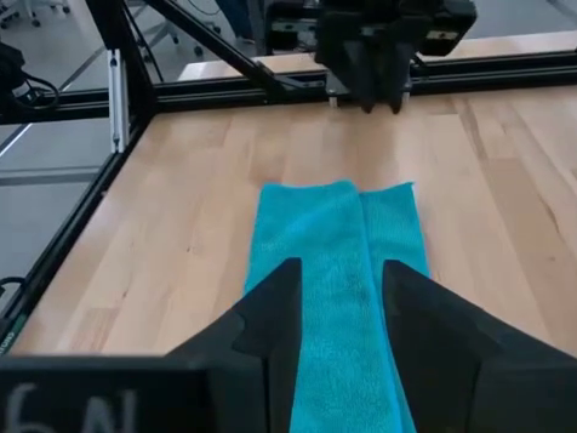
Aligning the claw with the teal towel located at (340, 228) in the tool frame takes 2.6cm right and 10.0cm down.
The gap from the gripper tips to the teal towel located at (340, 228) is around 30.7cm.
